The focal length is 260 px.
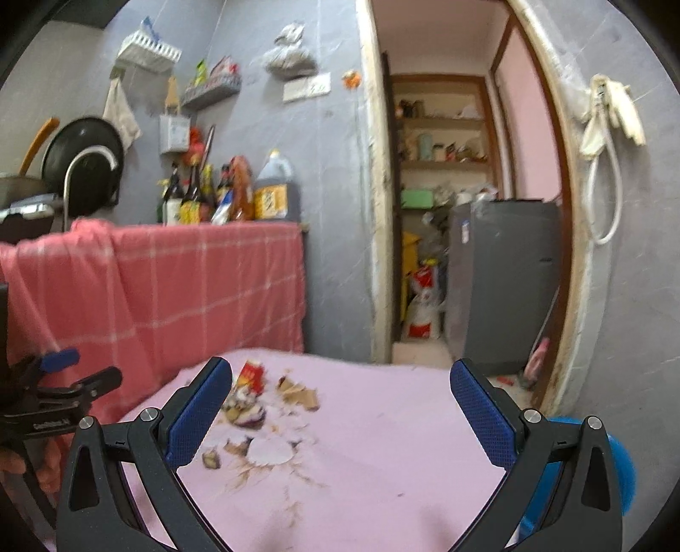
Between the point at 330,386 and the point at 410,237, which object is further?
the point at 410,237

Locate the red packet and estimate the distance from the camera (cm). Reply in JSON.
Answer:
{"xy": [251, 373], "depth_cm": 31.0}

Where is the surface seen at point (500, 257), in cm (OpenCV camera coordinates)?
(70.5, -11.1, 97.3)

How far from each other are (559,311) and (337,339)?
837 millimetres

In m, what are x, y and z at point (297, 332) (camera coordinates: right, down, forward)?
(-0.117, 0.142, 0.749)

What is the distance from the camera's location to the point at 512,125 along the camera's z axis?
4.130ft

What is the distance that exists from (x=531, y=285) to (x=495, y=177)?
107.5cm

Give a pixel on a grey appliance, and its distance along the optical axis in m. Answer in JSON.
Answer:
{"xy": [505, 280], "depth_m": 0.983}

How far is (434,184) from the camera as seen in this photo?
1.837 metres

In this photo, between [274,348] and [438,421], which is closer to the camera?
[438,421]

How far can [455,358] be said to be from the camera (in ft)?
4.014

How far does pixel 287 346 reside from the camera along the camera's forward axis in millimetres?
699

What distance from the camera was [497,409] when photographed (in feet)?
0.215

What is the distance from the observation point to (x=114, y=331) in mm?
236

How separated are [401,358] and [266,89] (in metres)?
1.468

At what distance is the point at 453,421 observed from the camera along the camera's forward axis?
249 millimetres

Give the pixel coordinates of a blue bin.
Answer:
(621, 467)

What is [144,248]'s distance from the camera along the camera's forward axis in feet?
0.920

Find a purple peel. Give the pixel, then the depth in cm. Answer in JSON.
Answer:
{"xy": [251, 418], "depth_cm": 26.1}

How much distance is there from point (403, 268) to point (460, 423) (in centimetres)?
145.9

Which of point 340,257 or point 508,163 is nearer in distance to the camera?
point 340,257
